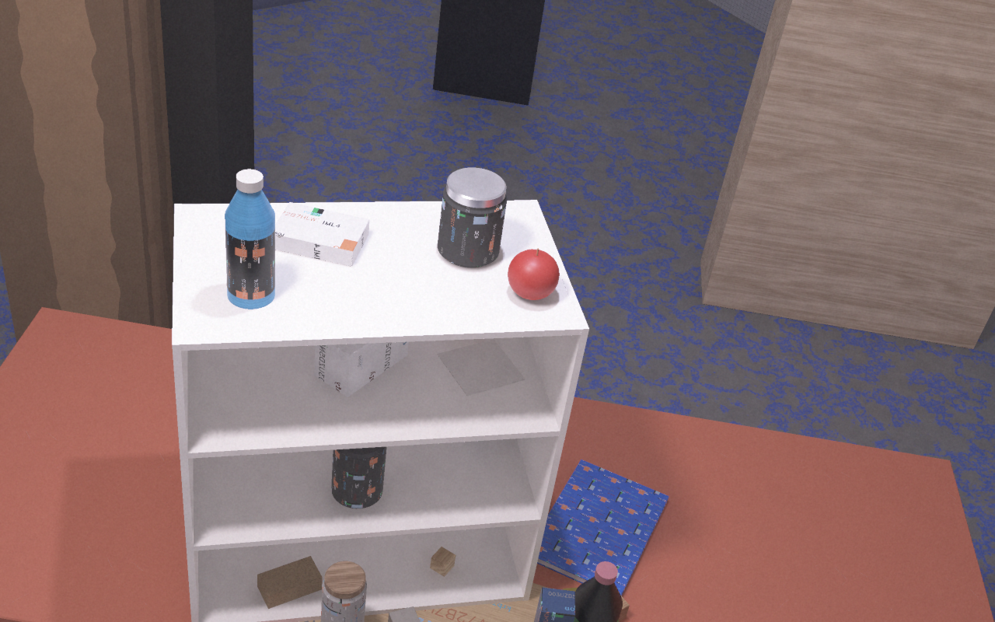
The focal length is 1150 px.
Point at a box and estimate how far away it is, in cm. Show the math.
Pixel: (289, 581)
Endpoints: (260, 592), (318, 571)
Span in the image = √((318 − 260)² + (592 − 571)²) = 62 px
Physical span ≈ 8.9 cm
Distance from the camera = focal length × physical span ÷ span in the image = 1150 × 8.9 ÷ 62 = 165.1 cm
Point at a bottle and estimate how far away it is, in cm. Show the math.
Pixel: (250, 244)
Endpoints: (225, 239), (274, 239)
Span in the image = 274 − 225 = 49 px
Physical span ≈ 5.6 cm
Distance from the camera = focal length × physical span ÷ span in the image = 1150 × 5.6 ÷ 49 = 131.4 cm
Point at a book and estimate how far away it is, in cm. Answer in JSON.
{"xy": [599, 524], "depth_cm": 191.2}
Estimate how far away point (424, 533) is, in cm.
185.3
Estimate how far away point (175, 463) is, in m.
1.920
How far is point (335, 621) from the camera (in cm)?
162.1
